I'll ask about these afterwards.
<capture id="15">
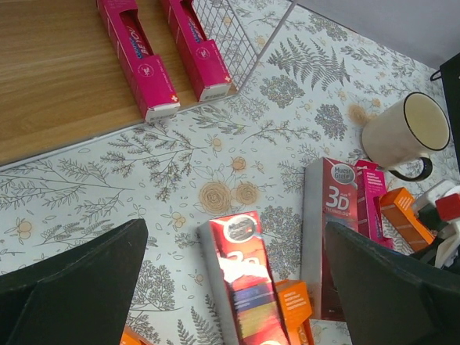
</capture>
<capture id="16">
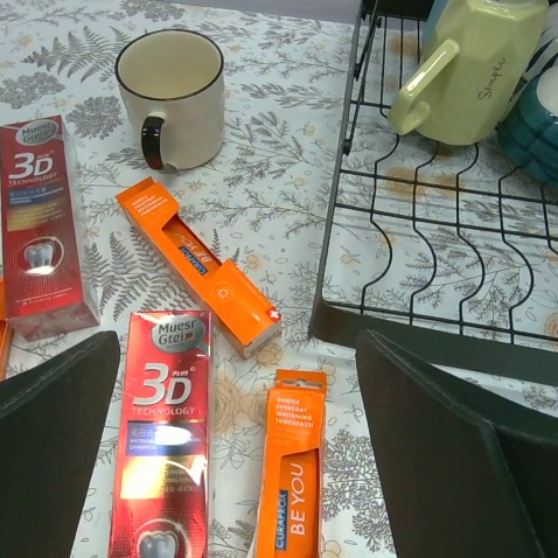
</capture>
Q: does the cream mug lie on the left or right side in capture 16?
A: left
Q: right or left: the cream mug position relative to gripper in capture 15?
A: right
